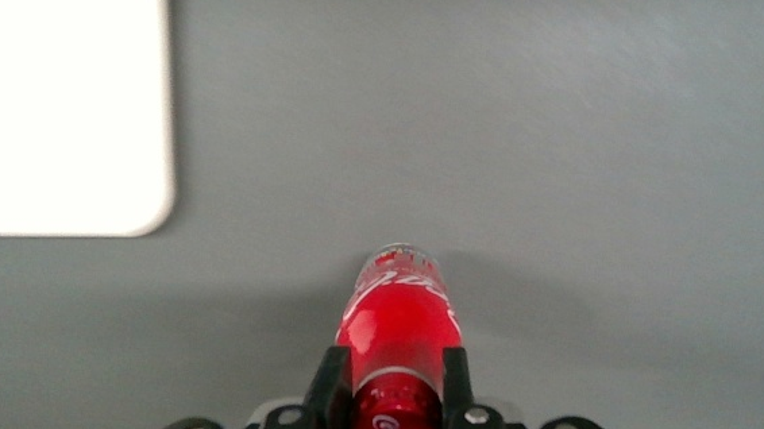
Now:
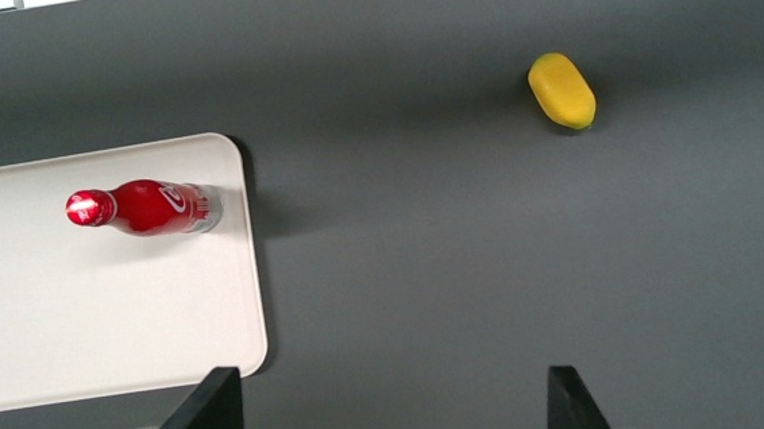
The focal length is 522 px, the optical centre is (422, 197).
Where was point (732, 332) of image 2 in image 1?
out of view
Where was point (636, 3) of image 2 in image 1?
out of view
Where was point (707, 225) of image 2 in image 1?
out of view
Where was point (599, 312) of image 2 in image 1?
[673, 215]
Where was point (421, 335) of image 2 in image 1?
[401, 210]
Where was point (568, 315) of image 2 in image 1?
[626, 212]
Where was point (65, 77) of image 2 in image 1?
out of view
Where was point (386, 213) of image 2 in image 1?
[374, 18]
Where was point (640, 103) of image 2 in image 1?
out of view
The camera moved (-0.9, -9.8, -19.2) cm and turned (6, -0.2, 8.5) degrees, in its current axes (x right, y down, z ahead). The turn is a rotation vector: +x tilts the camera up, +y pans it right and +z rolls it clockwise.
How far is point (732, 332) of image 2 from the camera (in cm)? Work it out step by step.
In image 1: out of view, so can't triangulate
Depth ~ 54.8 cm
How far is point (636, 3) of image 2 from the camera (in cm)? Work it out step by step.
In image 1: out of view, so can't triangulate
Depth ~ 56.1 cm
